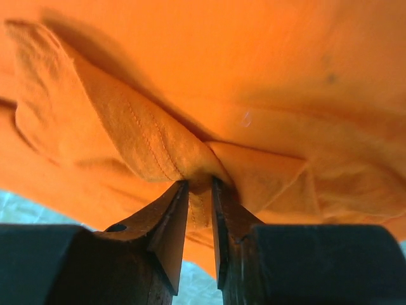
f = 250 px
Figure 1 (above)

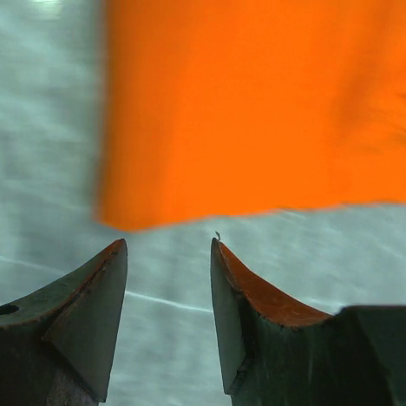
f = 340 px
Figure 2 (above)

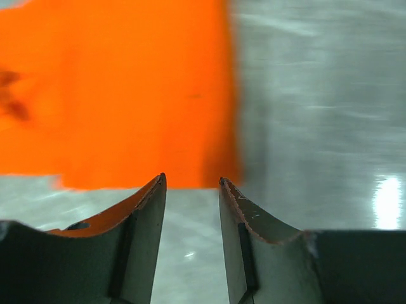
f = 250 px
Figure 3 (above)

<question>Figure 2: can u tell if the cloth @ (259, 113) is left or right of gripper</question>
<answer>I'm going with right.</answer>
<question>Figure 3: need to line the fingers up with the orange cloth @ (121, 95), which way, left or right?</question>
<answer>Looks like left.</answer>
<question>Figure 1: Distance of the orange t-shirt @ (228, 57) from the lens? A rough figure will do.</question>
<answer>Roughly 4 in from the viewpoint.</answer>
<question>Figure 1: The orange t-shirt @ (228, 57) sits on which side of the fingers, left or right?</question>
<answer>The answer is right.</answer>
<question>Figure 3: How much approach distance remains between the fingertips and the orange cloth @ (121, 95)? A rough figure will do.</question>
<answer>5 in ahead.</answer>
